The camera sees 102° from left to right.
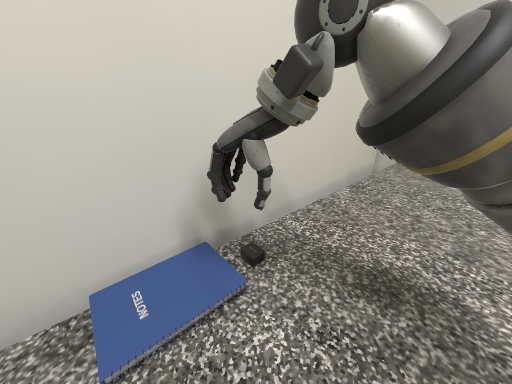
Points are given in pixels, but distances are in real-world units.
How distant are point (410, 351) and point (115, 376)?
0.36m

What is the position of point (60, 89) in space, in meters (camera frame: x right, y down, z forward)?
(-0.262, -0.137, 0.276)

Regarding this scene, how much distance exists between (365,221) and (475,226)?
254mm

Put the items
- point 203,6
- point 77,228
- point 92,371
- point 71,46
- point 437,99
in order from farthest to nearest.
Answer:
point 203,6 > point 77,228 > point 71,46 > point 92,371 > point 437,99

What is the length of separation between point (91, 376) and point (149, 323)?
72 mm

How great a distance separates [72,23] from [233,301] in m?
0.45

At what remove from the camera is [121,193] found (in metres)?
0.36

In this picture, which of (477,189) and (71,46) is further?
(71,46)

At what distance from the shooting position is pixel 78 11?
0.27 m

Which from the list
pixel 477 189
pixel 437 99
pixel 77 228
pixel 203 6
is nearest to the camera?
pixel 437 99

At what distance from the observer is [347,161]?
0.88 metres

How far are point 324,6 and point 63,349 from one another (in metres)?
0.47

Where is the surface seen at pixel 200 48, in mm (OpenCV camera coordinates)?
(-100, -259, 374)

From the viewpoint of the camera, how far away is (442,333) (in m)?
0.28

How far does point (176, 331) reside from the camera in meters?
0.28

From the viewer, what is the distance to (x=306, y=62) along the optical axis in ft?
0.37

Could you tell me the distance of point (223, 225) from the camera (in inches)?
21.11

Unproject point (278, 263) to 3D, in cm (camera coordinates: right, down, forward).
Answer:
(4.4, 14.0, 40.6)

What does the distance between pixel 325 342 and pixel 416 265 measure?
0.25 metres

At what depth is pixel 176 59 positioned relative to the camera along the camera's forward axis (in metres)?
0.35

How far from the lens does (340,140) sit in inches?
31.23

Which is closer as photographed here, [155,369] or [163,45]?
[155,369]

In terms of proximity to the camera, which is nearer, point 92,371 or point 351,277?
point 92,371
